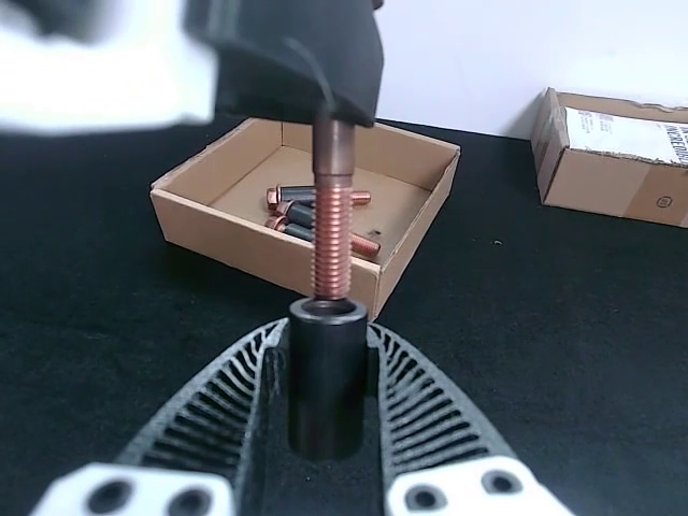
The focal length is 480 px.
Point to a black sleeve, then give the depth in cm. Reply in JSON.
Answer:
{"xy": [328, 376], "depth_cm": 11.7}

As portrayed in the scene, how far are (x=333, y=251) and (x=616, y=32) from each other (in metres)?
0.40

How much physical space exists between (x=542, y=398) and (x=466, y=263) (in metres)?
0.11

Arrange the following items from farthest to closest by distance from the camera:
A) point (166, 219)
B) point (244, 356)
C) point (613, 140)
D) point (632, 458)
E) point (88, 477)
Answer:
point (613, 140) → point (166, 219) → point (632, 458) → point (244, 356) → point (88, 477)

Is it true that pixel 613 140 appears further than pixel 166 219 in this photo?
Yes

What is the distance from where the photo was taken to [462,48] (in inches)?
16.78

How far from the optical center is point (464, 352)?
27.4 centimetres

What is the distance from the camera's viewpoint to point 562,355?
0.907 ft

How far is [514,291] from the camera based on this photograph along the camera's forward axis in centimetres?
31.4

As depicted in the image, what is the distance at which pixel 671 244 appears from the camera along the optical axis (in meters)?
0.36

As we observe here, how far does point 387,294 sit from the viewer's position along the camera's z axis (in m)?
0.29

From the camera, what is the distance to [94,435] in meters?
0.22

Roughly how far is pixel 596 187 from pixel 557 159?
1.48 inches

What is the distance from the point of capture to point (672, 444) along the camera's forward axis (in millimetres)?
239

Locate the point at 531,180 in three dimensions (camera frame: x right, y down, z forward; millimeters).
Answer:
(152, -68, 422)

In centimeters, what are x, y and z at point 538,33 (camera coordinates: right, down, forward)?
(15.2, -18.8, 40.7)

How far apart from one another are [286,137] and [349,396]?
33.4 centimetres

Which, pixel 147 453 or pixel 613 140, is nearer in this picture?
pixel 147 453
